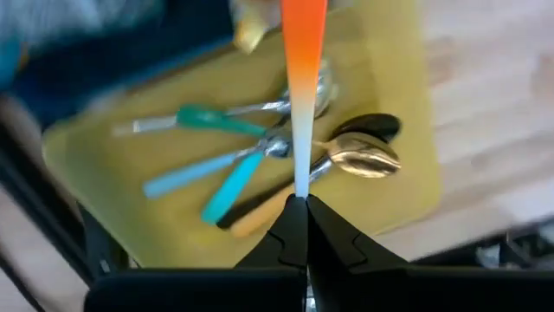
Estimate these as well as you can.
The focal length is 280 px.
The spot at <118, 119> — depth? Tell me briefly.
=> 226 millimeters, roughly.
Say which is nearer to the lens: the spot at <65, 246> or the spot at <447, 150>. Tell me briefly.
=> The nearer one is the spot at <65, 246>.
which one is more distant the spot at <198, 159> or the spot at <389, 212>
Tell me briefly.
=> Farther: the spot at <389, 212>
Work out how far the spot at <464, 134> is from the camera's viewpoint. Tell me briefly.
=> Close to 303 millimeters.
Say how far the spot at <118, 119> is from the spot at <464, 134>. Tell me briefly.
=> That's roughly 341 millimeters.
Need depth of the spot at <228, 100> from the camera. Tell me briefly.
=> Around 240 millimeters.
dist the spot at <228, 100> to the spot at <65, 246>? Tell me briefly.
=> Best guess: 207 millimeters.
